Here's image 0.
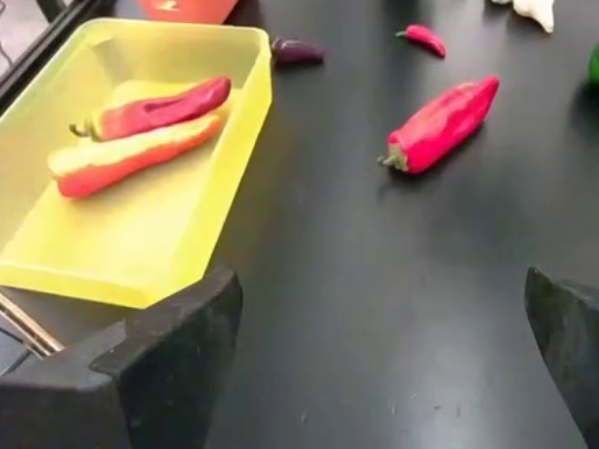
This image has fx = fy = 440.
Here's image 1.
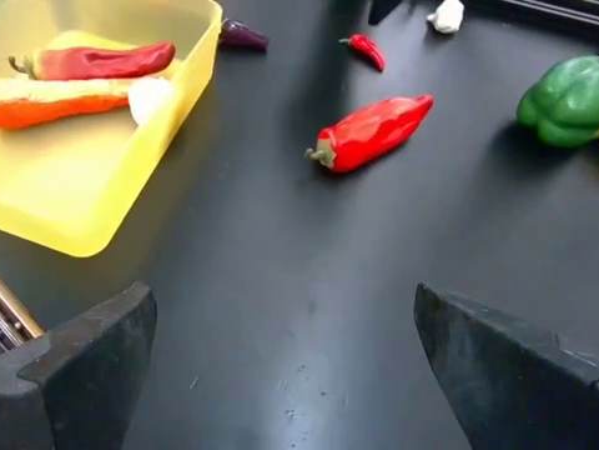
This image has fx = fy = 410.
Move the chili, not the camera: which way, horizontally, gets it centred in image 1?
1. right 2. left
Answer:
1
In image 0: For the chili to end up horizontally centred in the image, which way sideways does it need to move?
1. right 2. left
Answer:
2
